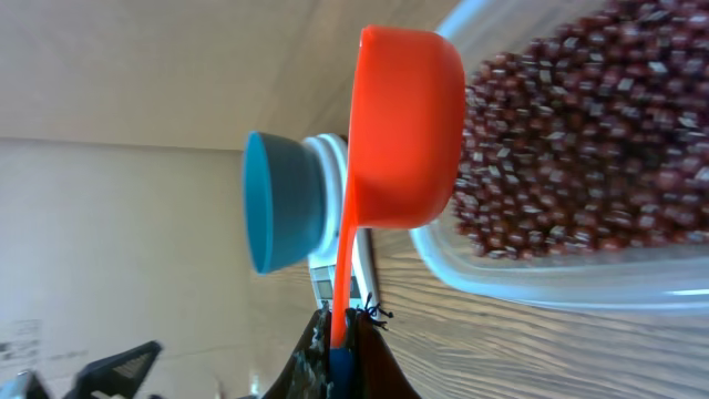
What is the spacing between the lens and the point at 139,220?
1.043 metres

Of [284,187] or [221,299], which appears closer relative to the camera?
[284,187]

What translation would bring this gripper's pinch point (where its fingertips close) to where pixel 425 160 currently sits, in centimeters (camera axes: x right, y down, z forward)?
(2.0, -4.5, 0.3)

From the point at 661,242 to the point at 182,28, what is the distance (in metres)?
0.625

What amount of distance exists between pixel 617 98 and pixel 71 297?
4.093 ft

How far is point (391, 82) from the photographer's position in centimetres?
9.8

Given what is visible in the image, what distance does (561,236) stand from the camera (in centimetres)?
14.2

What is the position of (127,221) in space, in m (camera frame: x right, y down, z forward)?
(-0.646, 0.068, 1.033)

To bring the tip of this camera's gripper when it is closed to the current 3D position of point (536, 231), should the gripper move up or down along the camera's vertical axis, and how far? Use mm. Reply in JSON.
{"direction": "up", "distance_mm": 21}

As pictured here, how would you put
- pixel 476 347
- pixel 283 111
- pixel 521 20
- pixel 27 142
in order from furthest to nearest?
1. pixel 27 142
2. pixel 283 111
3. pixel 476 347
4. pixel 521 20

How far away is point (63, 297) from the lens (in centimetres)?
96.9

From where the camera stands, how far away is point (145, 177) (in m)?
1.052

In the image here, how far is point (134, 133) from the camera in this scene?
91.7cm

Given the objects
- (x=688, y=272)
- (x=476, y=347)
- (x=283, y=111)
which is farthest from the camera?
(x=283, y=111)

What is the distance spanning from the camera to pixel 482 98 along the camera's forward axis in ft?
0.576

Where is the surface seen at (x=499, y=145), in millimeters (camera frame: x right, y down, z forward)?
(69, -24, 167)

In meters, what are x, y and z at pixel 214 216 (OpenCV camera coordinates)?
(-0.431, 0.060, 1.130)

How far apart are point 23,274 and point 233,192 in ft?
1.879

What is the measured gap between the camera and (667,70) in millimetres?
117

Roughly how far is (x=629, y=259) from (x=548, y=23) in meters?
0.094

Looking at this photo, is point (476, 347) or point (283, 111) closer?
point (476, 347)

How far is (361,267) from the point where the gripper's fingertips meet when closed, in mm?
273

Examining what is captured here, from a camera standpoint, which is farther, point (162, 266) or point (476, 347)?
point (162, 266)

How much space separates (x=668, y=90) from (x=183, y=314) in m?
1.197

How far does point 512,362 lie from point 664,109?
0.166 meters

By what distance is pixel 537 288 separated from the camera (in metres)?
0.120

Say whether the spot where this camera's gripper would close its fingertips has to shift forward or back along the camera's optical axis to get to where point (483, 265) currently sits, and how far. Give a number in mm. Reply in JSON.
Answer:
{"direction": "forward", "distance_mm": 66}
